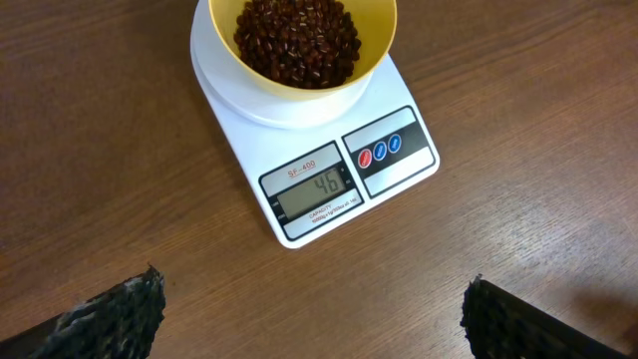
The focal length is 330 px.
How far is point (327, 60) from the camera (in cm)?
23.1
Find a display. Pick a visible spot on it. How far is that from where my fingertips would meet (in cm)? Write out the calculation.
Where the fingertips would meet: pixel (316, 294), depth ≈ 9.5 cm
Display: pixel (324, 185), depth ≈ 25.5 cm
Ahead = object depth - fingertip depth = 25.5 - 9.5 = 16.0 cm
Right of the fingertips ≈ 0.5 cm
Down from the fingertips ≈ -2.9 cm
Distance = √(ahead² + right² + down²) = √(16.0² + 0.5² + (-2.9)²) = 16.3 cm
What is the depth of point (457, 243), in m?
0.28
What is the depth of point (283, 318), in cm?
25.3
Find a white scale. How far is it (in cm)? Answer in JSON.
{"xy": [335, 151], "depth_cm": 25.7}
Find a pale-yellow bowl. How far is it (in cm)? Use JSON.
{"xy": [373, 51], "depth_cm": 22.8}
